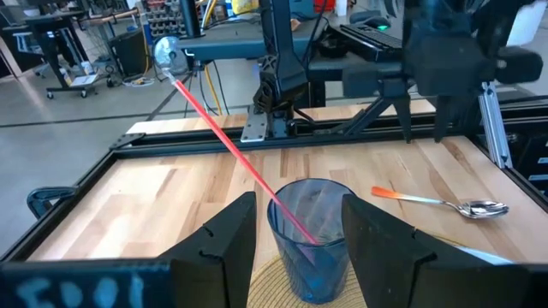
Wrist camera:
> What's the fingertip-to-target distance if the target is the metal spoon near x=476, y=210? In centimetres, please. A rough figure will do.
The fingertips are 37 centimetres from the metal spoon near x=476, y=210.
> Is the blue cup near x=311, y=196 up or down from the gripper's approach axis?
In the gripper frame, pointing straight at the blue cup near x=311, y=196 requires the gripper to move down.
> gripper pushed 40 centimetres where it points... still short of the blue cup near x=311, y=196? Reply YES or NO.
NO
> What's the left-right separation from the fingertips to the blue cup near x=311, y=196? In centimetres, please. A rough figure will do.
That's 3 centimetres to the right.
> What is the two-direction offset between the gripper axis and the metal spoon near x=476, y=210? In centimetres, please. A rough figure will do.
The sideways and vertical offset from the gripper's axis to the metal spoon near x=476, y=210 is 26 centimetres to the right and 14 centimetres down.
